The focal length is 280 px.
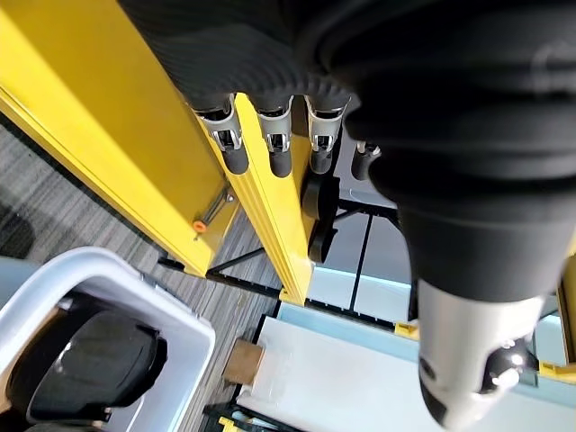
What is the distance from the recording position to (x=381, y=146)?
6.1cm

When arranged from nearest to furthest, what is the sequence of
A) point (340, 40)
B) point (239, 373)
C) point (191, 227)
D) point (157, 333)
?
1. point (340, 40)
2. point (157, 333)
3. point (191, 227)
4. point (239, 373)

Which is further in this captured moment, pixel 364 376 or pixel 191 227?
pixel 364 376

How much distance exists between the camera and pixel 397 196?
0.200 ft

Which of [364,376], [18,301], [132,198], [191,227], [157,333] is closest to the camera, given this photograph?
[18,301]

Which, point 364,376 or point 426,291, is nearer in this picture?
point 426,291

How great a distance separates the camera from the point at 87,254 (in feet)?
0.925

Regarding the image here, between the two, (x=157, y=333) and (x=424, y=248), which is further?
(x=157, y=333)

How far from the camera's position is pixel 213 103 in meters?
0.109

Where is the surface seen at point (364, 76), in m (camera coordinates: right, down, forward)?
(0.013, -0.030, 0.055)

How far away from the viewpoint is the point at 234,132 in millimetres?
145

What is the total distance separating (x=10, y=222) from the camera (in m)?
0.570

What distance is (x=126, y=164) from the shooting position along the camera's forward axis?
2.000 ft

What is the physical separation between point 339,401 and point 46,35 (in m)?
1.914

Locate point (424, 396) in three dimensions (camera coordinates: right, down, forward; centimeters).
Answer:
(3.9, 4.9, 8.4)

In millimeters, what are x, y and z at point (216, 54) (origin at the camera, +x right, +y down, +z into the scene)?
(-21, -48, 76)

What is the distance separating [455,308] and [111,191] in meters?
0.681

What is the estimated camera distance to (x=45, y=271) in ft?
0.794

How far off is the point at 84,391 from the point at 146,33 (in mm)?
460

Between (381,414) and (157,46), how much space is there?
1.987 metres

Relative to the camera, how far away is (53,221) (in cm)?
64.1

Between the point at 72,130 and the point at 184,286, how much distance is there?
2.354 feet
